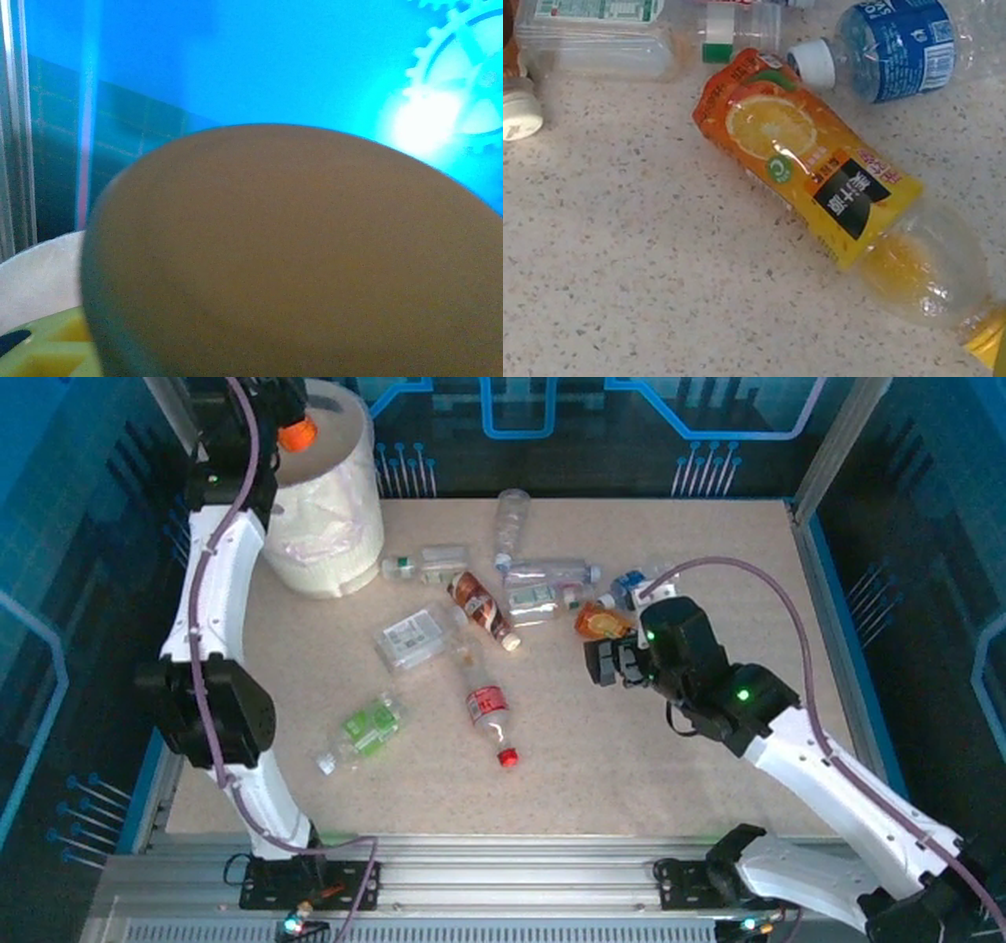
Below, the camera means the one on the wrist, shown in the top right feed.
**How far laterally do the gripper fingers have to travel to be aligned with the blue-labelled bottle @ x=935, y=40 in cm?**
13.0 cm right

**What's the left-right separation from the fingertips to the orange juice bottle @ x=809, y=167 in cm?**
5.3 cm right

